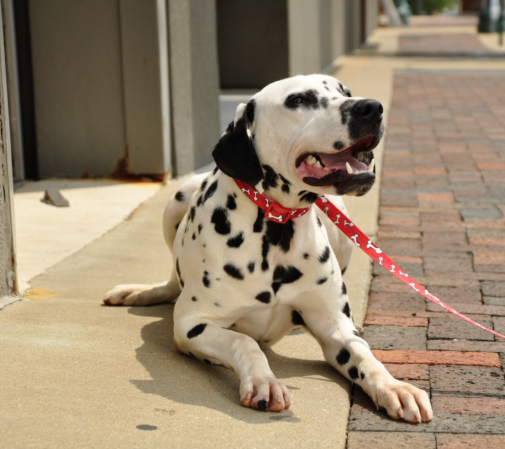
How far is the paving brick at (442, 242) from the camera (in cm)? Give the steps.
Endpoints: (422, 242), (466, 241)
Actual size ≈ 31.7 cm
Apparent size = √((466 - 422)² + (242 - 241)²) = 44 px
Focal length ≈ 790 px
Distance = focal length · actual size / apparent size = 790 · 31.7 / 44 = 569.2 cm
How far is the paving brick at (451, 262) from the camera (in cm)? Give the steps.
Endpoints: (423, 263), (473, 262)
Actual size ≈ 32.4 cm
Apparent size = √((473 - 423)² + (263 - 262)²) = 50 px
Distance = focal length · actual size / apparent size = 790 · 32.4 / 50 = 511.9 cm
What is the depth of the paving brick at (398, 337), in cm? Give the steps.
Endpoints: (363, 336), (426, 338)
Actual size ≈ 31.4 cm
Apparent size = √((426 - 363)² + (338 - 336)²) = 63 px
Distance = focal length · actual size / apparent size = 790 · 31.4 / 63 = 393.7 cm
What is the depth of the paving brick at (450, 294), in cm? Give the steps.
Endpoints: (431, 291), (480, 292)
Actual size ≈ 28.8 cm
Apparent size = √((480 - 431)² + (292 - 291)²) = 49 px
Distance = focal length · actual size / apparent size = 790 · 28.8 / 49 = 464.3 cm
